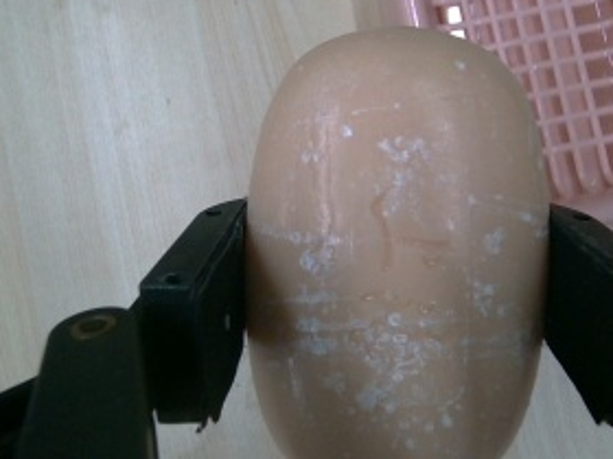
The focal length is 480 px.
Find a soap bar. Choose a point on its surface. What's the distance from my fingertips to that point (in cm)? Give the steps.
Where the fingertips would meet: pixel (380, 233), depth ~ 11.2 cm
Soap bar: pixel (399, 204), depth ~ 6.8 cm
Forward = object depth - fingertip depth = 6.8 - 11.2 = -4.4 cm
Right of the fingertips ~ -0.1 cm
Down from the fingertips ~ -0.7 cm
Distance = sqrt(forward**2 + right**2 + down**2) = sqrt((-4.4)**2 + (-0.1)**2 + (-0.7)**2) = 4.5 cm
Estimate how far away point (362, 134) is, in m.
0.069
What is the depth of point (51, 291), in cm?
17.4
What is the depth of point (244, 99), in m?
0.177
